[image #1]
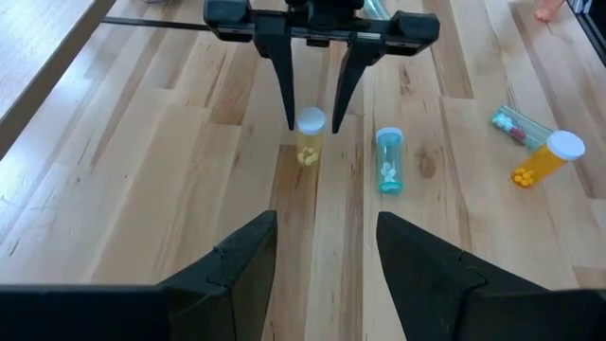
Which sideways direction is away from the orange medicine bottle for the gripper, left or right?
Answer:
left
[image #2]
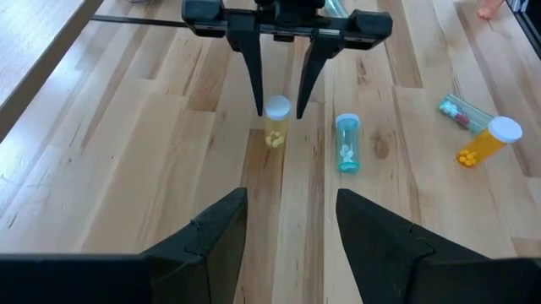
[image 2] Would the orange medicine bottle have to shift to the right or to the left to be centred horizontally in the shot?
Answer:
left
